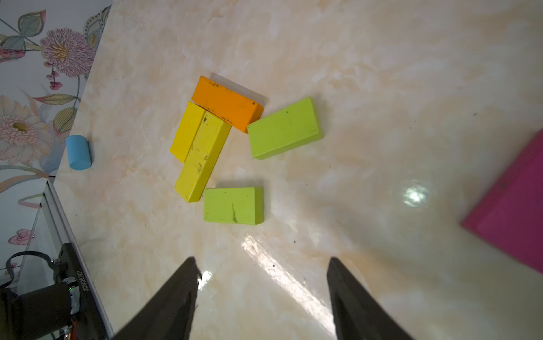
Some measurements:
how far ahead along the gripper direction is the lime block
No need to be exact.
Approximately 3 inches.
Question for the scene: gripper goes 6 inches ahead in its facing direction — is the yellow stem still beyond it?
No
Is the lime block further left than the gripper is?
Yes
With depth held fixed, what translation aligns the gripper with the yellow stem? No need to be exact.
3 inches to the left and 0 inches up.
